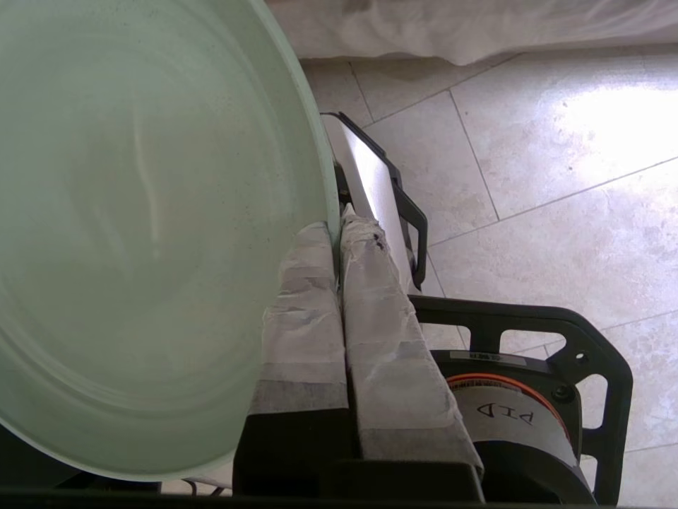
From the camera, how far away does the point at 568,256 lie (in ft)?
3.83

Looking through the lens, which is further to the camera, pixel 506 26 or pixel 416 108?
pixel 416 108

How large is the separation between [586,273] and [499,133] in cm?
40.5

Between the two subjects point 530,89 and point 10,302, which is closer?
point 10,302

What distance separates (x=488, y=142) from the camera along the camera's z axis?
1.13m

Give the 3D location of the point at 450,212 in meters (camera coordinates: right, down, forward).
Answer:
(0.279, -0.107, 1.193)

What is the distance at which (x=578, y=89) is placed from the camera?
1065mm

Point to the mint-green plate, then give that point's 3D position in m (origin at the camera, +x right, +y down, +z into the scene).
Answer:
[78, 226], at (-0.111, -0.012, 0.185)

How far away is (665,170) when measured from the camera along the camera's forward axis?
1.07m

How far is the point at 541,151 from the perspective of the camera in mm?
1114

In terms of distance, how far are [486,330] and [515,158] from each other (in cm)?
94.4

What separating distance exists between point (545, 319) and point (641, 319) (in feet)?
3.55

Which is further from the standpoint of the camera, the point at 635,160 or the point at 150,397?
the point at 635,160

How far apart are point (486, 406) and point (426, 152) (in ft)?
3.25

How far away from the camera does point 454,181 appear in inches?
46.10

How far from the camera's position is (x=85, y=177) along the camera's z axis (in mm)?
177

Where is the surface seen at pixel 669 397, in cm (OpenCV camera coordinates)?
(82.0, 35.7, 120.6)

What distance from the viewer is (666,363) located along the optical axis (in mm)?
1186
